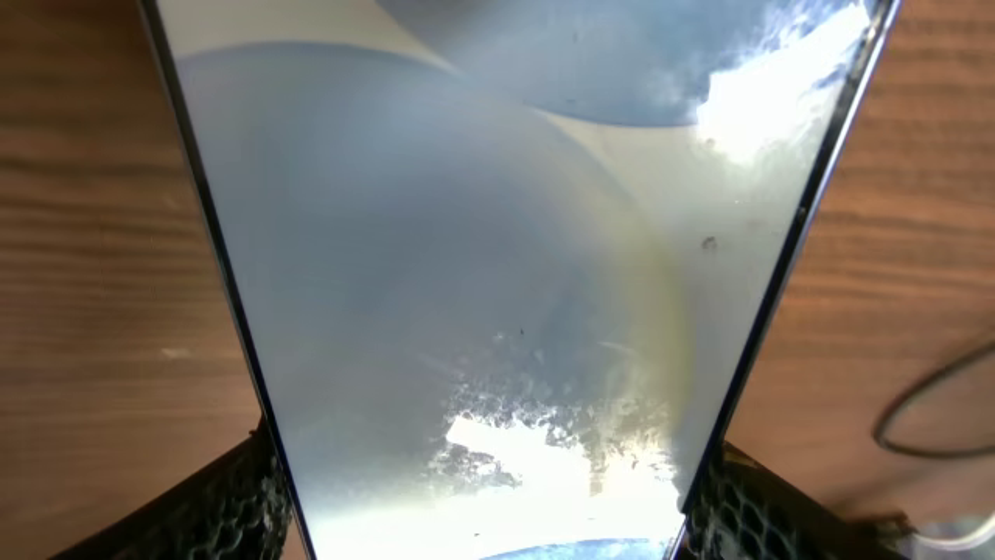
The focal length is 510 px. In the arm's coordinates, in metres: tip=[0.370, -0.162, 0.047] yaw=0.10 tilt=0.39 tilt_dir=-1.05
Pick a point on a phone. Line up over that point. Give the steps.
Phone: pixel (509, 178)
Going straight down, the gripper lands at: (493, 459)
Offset right in the image ≈ 0.003 m
Offset up in the image ≈ 0.059 m
Image right, in the arm's axes = (cos(yaw), sin(yaw)) = (cos(0.10), sin(0.10)) = (0.995, 0.100)
Image up, in the arm's axes = (-sin(yaw), cos(yaw)) = (-0.100, 0.995)
Move = offset right · image right + offset up · image up = 0.003 · (0.995, 0.100) + 0.059 · (-0.100, 0.995) = (-0.003, 0.059) m
New position = tip + move = (0.370, -0.162) + (-0.003, 0.059) = (0.367, -0.103) m
Distance to move = √((-0.003)² + 0.059²) = 0.059 m
Lined up to begin with (within 0.02 m)? 0.059 ≥ 0.02, so no
